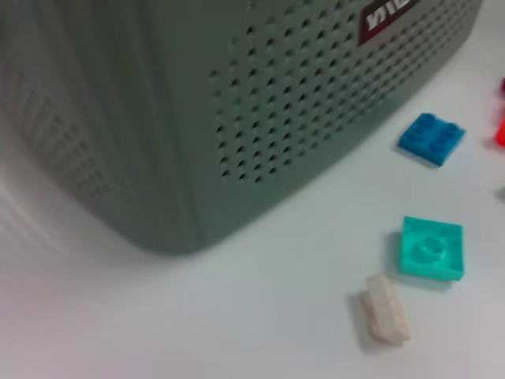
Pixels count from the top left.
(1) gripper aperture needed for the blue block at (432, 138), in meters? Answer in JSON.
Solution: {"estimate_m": 0.031}
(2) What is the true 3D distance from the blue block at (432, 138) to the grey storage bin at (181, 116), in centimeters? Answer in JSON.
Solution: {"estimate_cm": 19.7}
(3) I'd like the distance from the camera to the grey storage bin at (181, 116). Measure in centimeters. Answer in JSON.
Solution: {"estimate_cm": 19.3}
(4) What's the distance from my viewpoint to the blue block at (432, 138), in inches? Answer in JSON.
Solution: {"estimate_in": 12.7}
